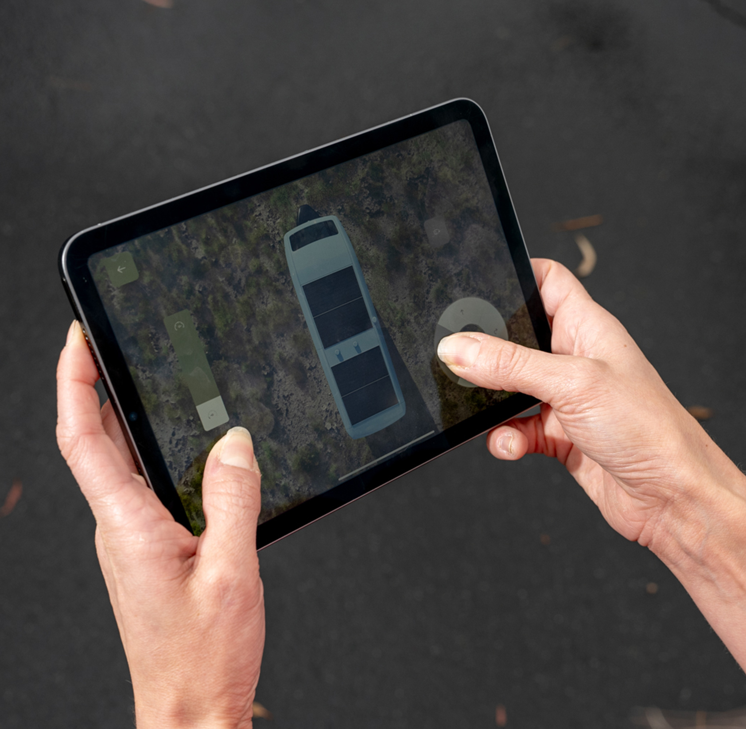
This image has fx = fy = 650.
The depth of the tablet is 284mm.
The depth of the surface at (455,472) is 425mm.
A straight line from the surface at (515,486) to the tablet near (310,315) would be 213mm long.
